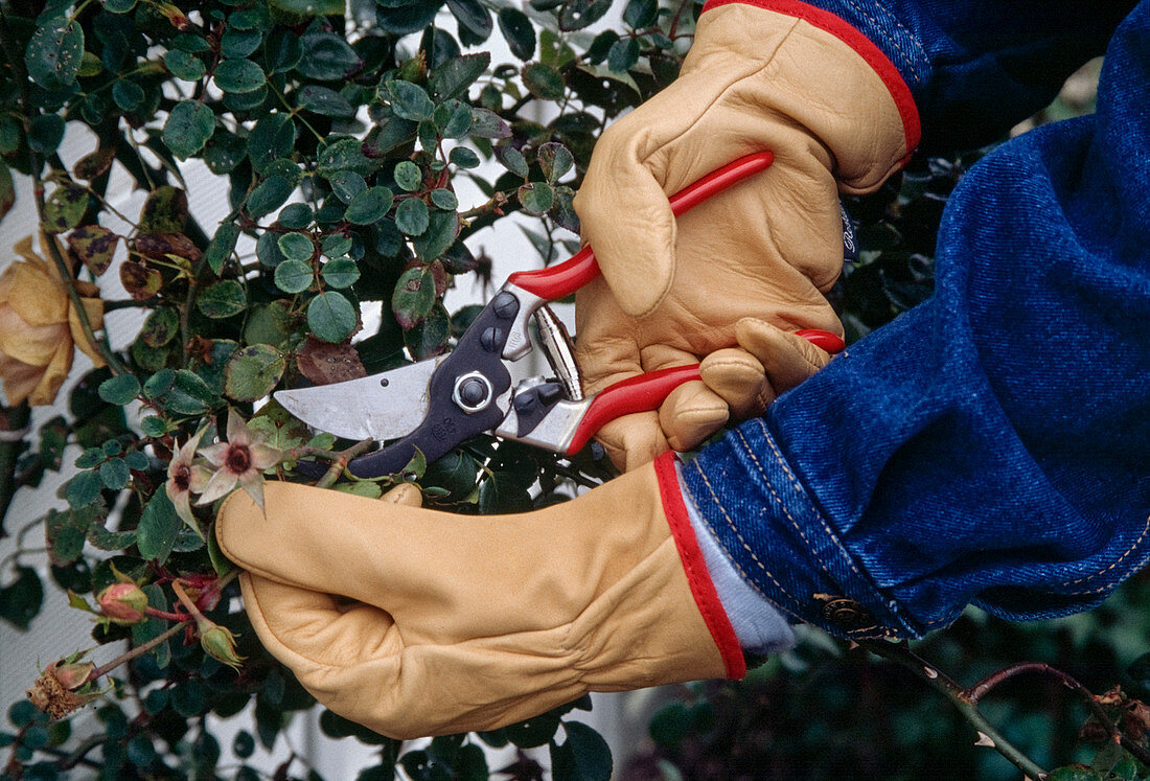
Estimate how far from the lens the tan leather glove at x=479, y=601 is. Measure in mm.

About 482 mm from the camera.

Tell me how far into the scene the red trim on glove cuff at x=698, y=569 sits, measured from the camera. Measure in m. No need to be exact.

Depth: 0.48 m.

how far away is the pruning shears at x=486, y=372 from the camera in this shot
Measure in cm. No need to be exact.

Estimated at 52 cm.

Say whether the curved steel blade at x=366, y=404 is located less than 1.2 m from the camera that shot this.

yes

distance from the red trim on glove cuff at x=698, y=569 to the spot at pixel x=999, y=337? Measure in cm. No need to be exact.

approx 14 cm

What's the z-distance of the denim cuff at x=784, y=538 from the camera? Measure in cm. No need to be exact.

Its depth is about 48 cm.

